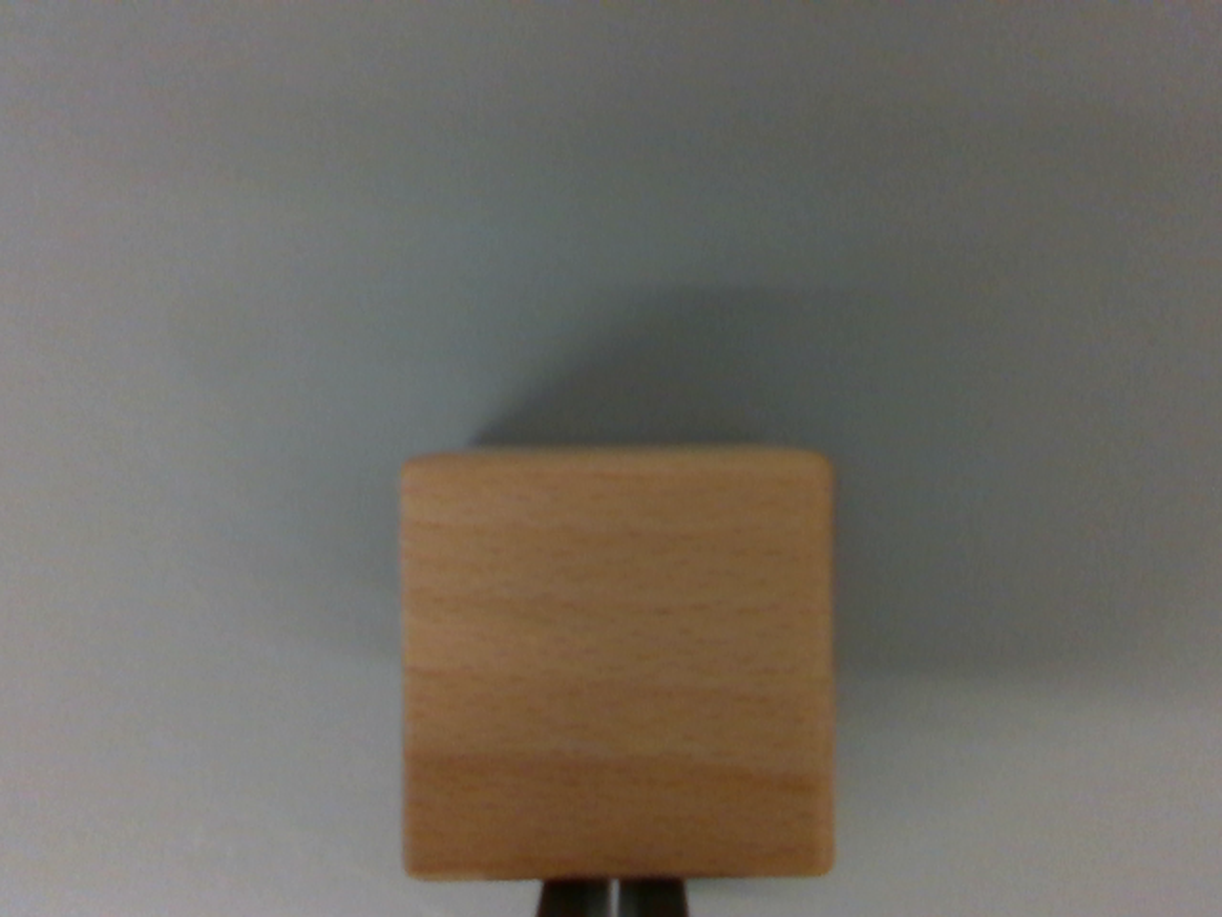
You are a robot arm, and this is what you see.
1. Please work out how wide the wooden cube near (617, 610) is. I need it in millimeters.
My estimate is 43 mm.
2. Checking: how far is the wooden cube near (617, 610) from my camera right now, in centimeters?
That's 11.7 cm.
